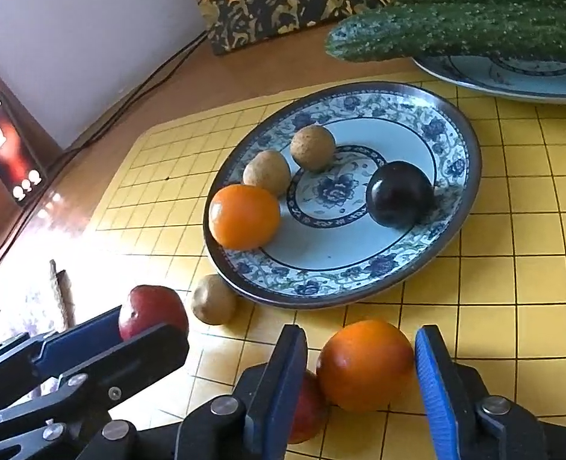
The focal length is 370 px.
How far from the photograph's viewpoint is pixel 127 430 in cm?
7.3

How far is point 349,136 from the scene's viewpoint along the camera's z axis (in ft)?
0.695

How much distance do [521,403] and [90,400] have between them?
147 mm

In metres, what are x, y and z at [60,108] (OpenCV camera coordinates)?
(-0.351, -0.182, 0.474)

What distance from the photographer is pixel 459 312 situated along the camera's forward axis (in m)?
0.132

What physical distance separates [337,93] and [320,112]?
0.055 feet

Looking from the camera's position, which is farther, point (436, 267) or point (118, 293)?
point (118, 293)

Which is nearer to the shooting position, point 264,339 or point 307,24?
point 264,339

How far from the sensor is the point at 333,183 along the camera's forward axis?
0.195 metres

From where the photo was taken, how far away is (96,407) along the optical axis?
0.101 metres

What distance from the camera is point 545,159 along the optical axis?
0.490 ft

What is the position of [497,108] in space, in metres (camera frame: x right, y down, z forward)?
(0.122, -0.073, 0.182)

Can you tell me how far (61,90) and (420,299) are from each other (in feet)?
1.836

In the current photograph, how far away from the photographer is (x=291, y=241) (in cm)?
18.6

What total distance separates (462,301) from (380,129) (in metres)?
0.113

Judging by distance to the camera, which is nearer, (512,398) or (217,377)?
(512,398)

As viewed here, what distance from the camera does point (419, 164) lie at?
17.7cm

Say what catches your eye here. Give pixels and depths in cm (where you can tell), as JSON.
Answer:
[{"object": "small brown fruit", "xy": [214, 298], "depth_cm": 16.7}, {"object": "orange", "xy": [364, 366], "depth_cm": 10.7}, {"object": "blue patterned plate", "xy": [422, 251], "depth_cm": 14.3}, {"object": "phone", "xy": [8, 150]}, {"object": "dark plum", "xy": [398, 192], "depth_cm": 14.6}, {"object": "smaller red fruit", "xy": [309, 409], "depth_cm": 11.6}]
